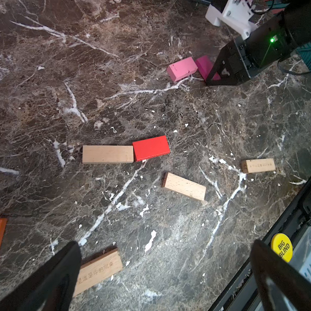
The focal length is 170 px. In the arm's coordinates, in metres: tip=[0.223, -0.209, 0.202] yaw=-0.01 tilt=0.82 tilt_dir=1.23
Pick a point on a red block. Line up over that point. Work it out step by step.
Red block: pixel (150, 148)
Going straight down, the gripper lands at: (123, 222)
Error right in the image ≈ 0.036 m
Error up in the image ≈ 0.109 m
Image right, in the arm's axes = (cos(yaw), sin(yaw)) = (cos(-0.01), sin(-0.01)) = (1.000, -0.010)
Image up, in the arm's axes = (-sin(yaw), cos(yaw)) = (0.010, 1.000)
Move = error right × image right + error up × image up = 0.036 × (1.000, -0.010) + 0.109 × (0.010, 1.000) = (0.037, 0.109) m
Target = tip + move = (0.223, -0.209) + (0.037, 0.109) = (0.260, -0.100) m
Length of the move = √(0.037² + 0.109²) = 0.115 m
Lined up to begin with (within 0.02 m)? 0.115 ≥ 0.02, so no
